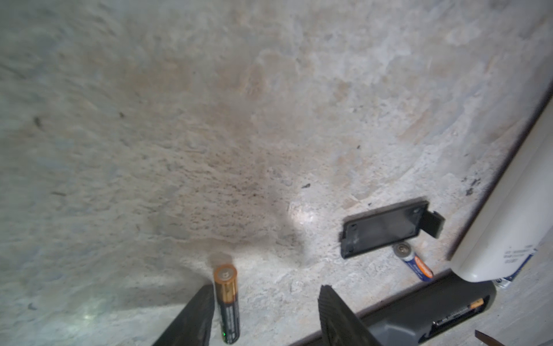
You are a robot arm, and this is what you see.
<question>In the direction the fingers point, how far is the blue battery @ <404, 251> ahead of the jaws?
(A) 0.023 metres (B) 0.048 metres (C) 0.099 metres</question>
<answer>(A)</answer>
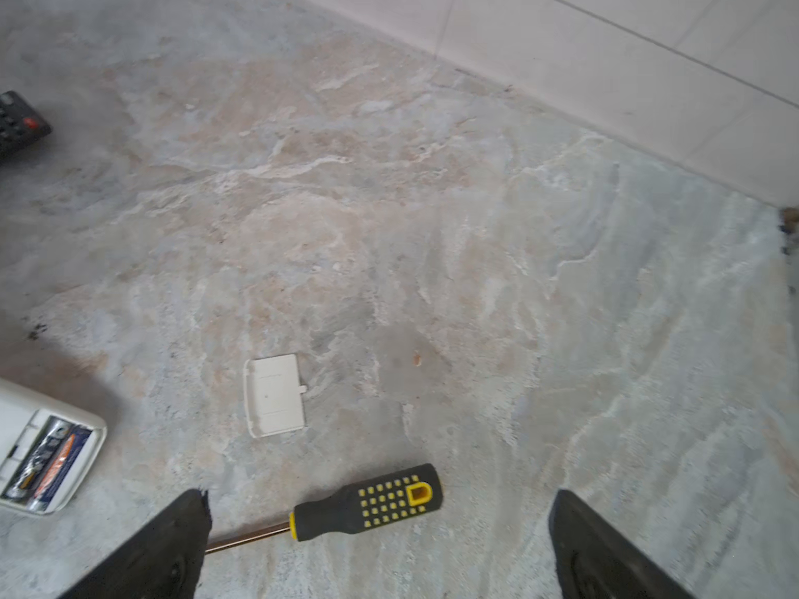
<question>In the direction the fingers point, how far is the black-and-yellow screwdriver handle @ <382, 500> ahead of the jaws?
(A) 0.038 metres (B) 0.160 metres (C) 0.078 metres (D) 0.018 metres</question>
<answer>(C)</answer>
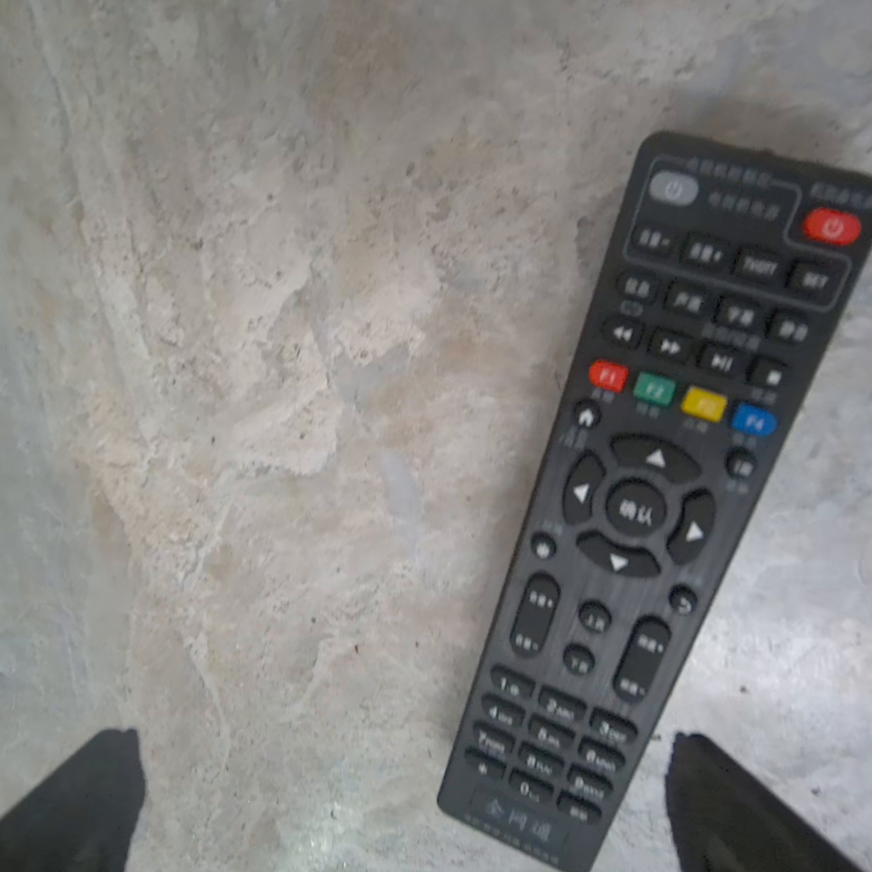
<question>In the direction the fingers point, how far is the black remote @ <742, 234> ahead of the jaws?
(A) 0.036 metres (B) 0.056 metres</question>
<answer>(B)</answer>
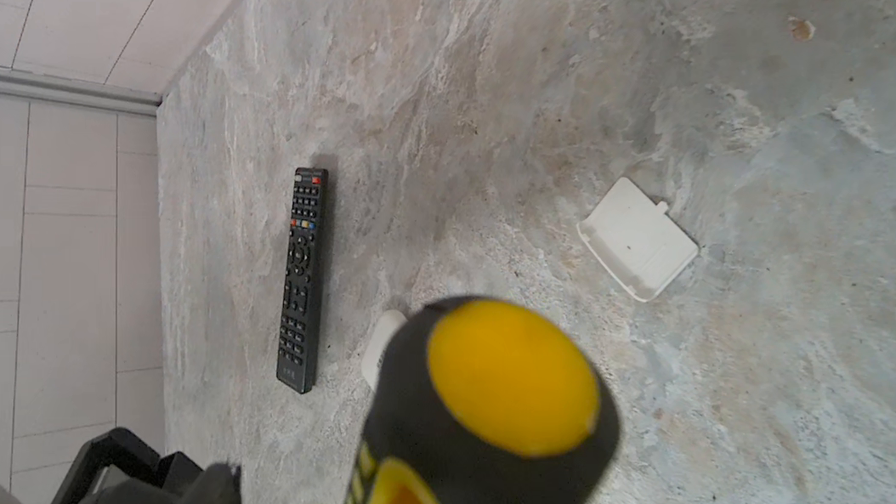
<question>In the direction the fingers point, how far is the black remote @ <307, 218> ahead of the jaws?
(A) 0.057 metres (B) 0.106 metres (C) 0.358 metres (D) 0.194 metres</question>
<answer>(C)</answer>
